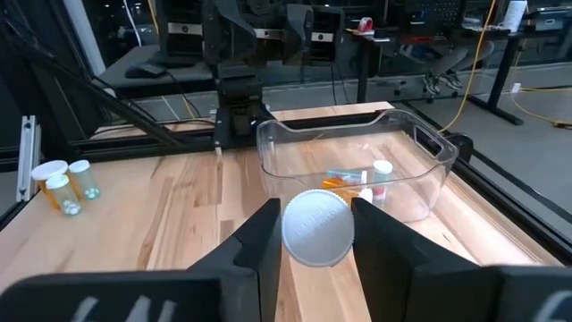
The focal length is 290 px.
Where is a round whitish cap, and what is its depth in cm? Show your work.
Location: (318, 217)
Endpoints: (318, 190), (318, 266)
Size in pixels = 266 - 190 = 76 px
Actual size: about 2.4 cm
Distance = focal length * actual size / size in pixels = 290 * 2.4 / 76 = 9.2 cm
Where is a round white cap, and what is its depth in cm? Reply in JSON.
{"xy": [58, 180], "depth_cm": 40.7}
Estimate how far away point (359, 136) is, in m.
0.620
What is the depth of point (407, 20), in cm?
191.6
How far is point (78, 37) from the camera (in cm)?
254.6
